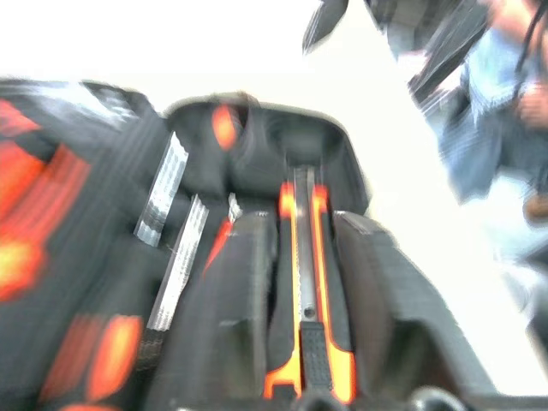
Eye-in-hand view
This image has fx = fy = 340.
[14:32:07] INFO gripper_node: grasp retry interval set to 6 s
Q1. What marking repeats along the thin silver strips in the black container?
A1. Slanted parallel lines

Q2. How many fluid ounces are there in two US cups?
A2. 16 fluid ounces

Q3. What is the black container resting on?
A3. It is resting on a white surface that looks like a tabletop.

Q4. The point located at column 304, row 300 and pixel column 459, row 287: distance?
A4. 10.7 cm.

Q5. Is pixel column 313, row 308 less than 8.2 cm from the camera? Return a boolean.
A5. False

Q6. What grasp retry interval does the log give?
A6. The grasp retry interval is 6 s.

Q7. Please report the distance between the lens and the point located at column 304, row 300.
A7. 16.4 cm.

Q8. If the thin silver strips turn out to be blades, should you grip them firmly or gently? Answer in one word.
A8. Gently

